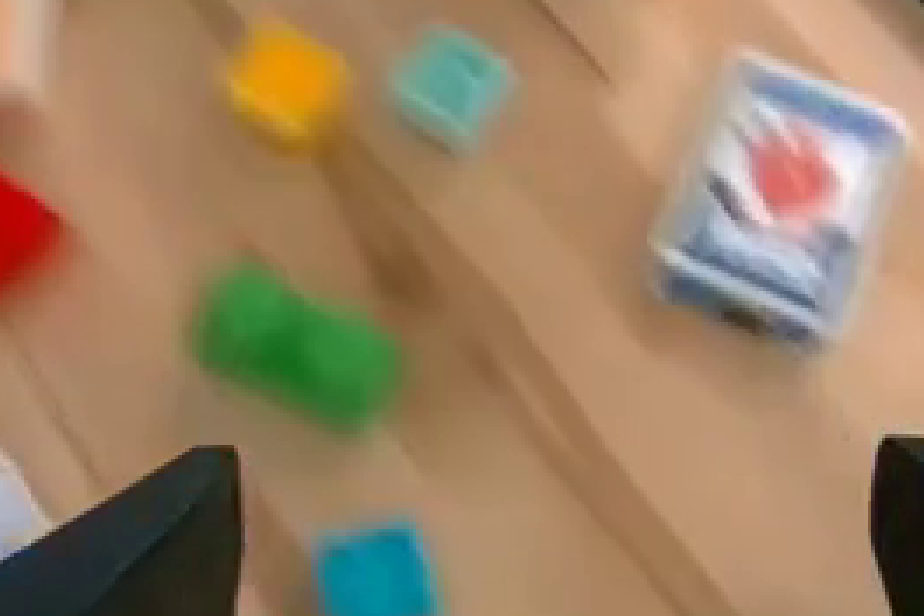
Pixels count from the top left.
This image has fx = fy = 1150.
- If the picture were rotated 270 degrees clockwise, would the green block located at (306, 351) appear below or above the teal die located at (453, 78)?
- below
- If a line-scan sensor read this frame column by column starting from the right edge, which would it capture first, the green block located at (306, 351) or the teal die located at (453, 78)?
- the teal die
